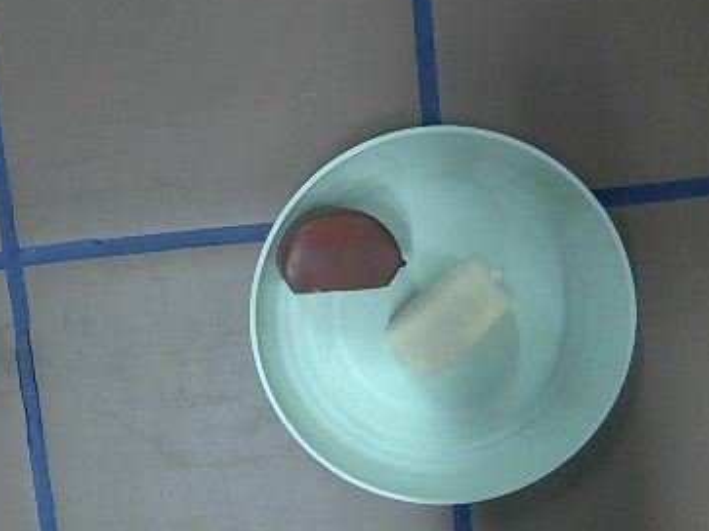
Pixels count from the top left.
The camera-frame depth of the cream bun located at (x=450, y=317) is 48cm.
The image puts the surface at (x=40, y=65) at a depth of 49cm.
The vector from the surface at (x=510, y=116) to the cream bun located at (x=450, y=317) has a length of 11cm.
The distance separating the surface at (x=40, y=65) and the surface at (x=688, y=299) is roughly 37cm.
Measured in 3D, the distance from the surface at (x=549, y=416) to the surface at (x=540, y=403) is 1cm.
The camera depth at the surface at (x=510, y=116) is 49cm.
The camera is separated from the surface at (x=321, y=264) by 45cm.
